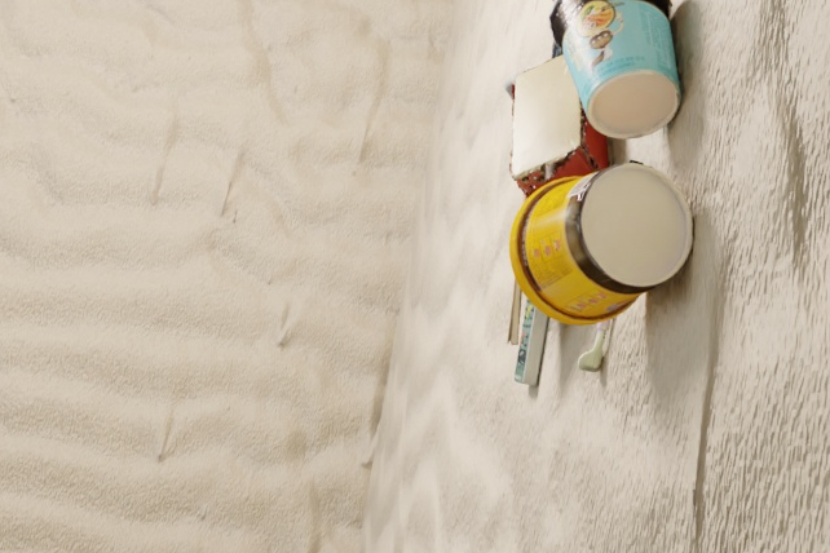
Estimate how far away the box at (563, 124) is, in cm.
117.7
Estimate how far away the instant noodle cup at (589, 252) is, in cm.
90.4
